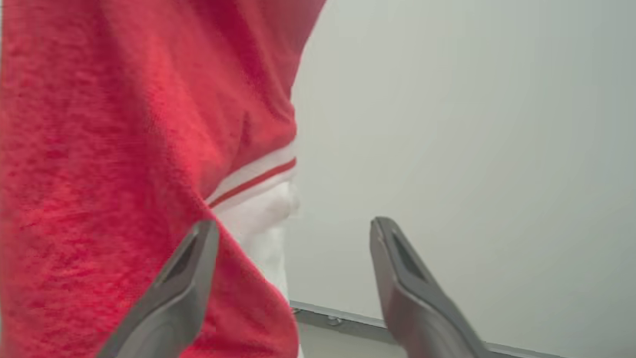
Input: What depth would a depth sensor at the camera report for the spot at pixel (x=573, y=312)?
Output: 685 mm
Input: Estimate, in the real 3D scene, the distance from the spot at pixel (x=631, y=323) to the spot at pixel (x=573, y=312).
Output: 87 mm
Input: Where along the depth axis is the spot at pixel (x=266, y=342), counting from the camera?
Output: 143 mm
Input: how far between the spot at pixel (x=266, y=342) and the spot at pixel (x=511, y=351)
Output: 770 mm
